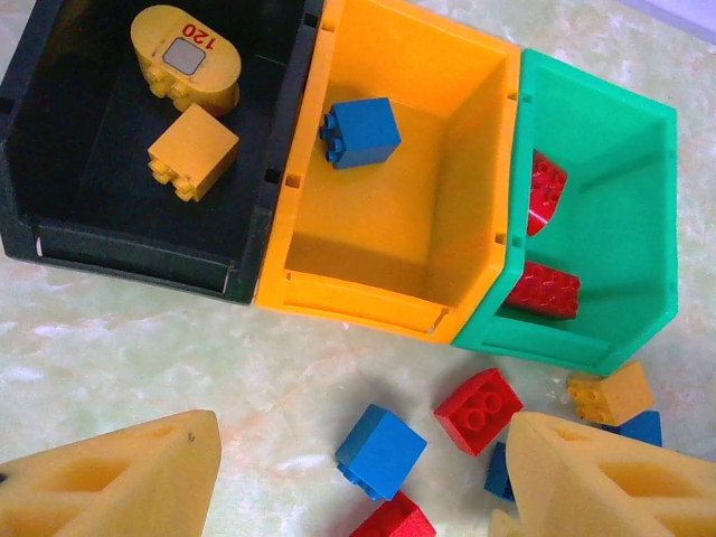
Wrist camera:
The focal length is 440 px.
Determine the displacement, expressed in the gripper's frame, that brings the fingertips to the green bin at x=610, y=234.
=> 17.5 centimeters right, 5.9 centimeters down, 22.0 centimeters forward
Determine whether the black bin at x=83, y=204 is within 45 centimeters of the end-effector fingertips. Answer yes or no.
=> yes
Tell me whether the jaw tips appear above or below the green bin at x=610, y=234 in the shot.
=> below
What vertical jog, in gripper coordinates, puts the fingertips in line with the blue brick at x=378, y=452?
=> 13.7 centimeters down
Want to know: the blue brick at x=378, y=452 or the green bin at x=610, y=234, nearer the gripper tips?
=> the blue brick
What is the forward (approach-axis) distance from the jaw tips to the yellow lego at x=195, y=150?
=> 17.1 centimeters
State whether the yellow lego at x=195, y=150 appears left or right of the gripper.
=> left
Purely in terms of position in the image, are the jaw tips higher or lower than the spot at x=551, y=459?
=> higher
